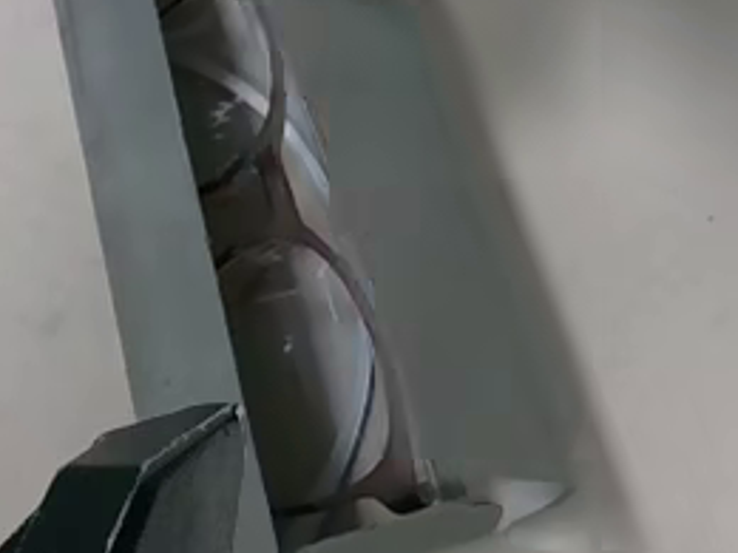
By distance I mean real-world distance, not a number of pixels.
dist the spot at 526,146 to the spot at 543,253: 2.6 centimeters
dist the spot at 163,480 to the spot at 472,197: 15.0 centimeters
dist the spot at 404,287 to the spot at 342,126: 3.5 centimeters
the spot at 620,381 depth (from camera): 21.3 centimeters
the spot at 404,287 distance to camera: 20.4 centimeters
